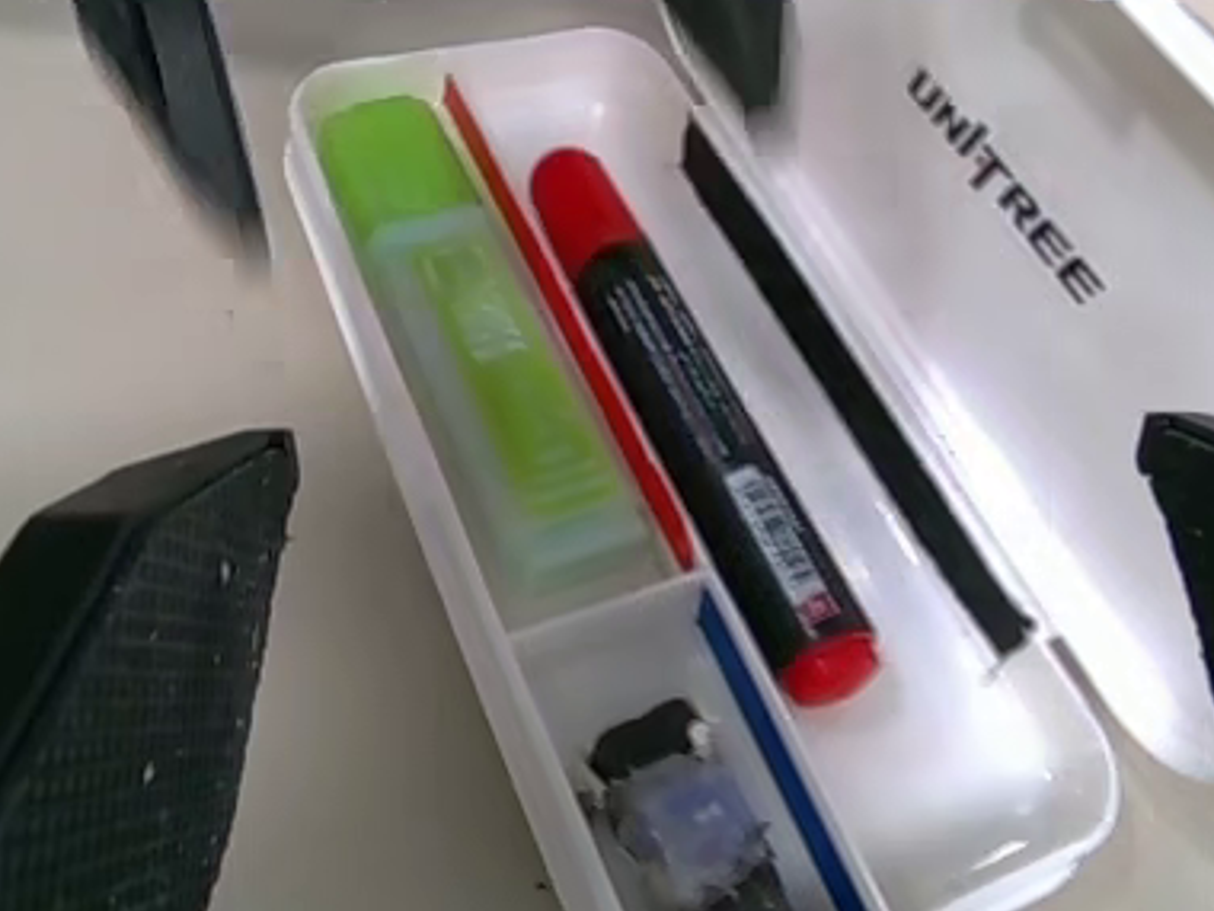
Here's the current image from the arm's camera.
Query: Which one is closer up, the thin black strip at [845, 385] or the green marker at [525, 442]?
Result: green marker
